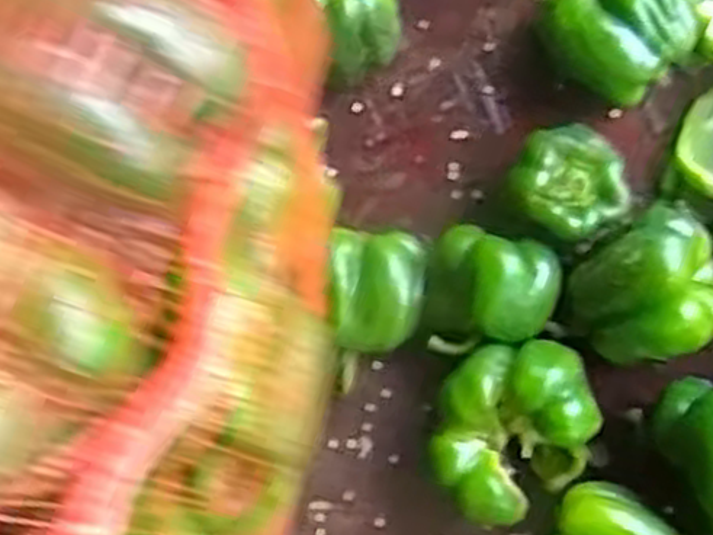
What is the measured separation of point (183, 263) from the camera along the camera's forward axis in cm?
31.5

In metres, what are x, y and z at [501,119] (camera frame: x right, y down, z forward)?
(0.086, -0.088, 0.673)

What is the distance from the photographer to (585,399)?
0.583m

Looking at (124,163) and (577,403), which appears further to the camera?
(577,403)

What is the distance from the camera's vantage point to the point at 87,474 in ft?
0.965

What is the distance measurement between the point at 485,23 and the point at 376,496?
0.285 meters

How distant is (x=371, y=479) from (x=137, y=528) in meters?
0.342

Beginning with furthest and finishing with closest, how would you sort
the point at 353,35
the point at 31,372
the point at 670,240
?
1. the point at 353,35
2. the point at 670,240
3. the point at 31,372

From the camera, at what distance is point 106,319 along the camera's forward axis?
297 mm

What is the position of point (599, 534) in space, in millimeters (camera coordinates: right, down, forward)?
(124, 136, 573)

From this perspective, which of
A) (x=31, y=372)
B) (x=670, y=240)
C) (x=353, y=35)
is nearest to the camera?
(x=31, y=372)

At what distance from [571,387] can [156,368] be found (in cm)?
31.9

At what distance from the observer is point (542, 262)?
0.597m

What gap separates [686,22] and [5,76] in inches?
16.61

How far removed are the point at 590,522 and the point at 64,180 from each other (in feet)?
1.220

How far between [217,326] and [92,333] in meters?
0.042

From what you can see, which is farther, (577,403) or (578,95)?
(578,95)

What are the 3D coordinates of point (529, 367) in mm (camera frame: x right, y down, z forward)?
(89, 51, 584)

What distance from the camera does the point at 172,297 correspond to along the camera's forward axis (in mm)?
312

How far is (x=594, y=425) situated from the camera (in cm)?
58.1

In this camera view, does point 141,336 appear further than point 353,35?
No

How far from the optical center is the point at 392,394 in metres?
0.642

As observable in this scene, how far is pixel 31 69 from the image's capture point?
0.295 meters
